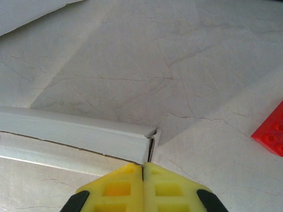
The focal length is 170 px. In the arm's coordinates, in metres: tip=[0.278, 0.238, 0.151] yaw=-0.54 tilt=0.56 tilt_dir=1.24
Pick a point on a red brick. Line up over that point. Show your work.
Red brick: at (270, 132)
Spot straight below the gripper: (155, 142)
Gap right in the image: about 0.131 m
Gap up in the image: about 0.012 m
Image right, in the arm's axes = (cos(yaw), sin(yaw)) = (cos(-0.54), sin(-0.54)) = (0.858, -0.514)
Image up, in the arm's axes = (-sin(yaw), cos(yaw)) = (0.514, 0.858)
Move = gap right * image right + gap up * image up = 0.131 * (0.858, -0.514) + 0.012 * (0.514, 0.858) = (0.119, -0.057) m
Target = tip + move = (0.278, 0.238) + (0.119, -0.057) = (0.397, 0.181) m
Distance to move = sqrt(0.119^2 + (-0.057)^2) = 0.132 m
Lined up already (within 0.02 m)? 0.132 >= 0.02, so no
